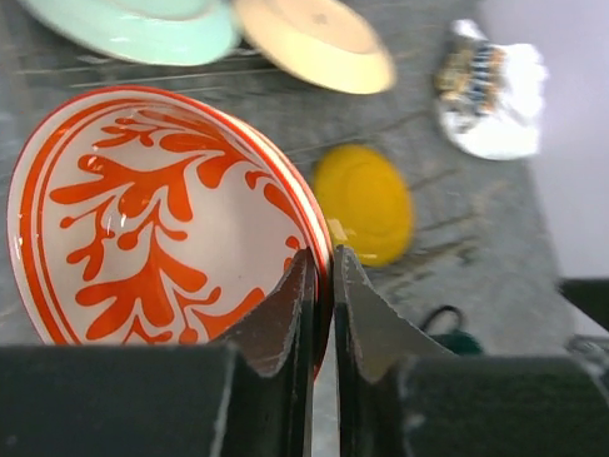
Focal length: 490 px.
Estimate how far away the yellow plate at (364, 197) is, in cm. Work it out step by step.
Actual size ≈ 14.9 cm
Edge pixels: (343, 145), (388, 263)
Size in the image = √((388 − 343)² + (263 − 145)²) = 126 px
Depth = focal length × actual size / size in the image = 490 × 14.9 / 126 = 57.9 cm
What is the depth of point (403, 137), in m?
0.691
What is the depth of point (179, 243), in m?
0.180
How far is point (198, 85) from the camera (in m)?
0.515
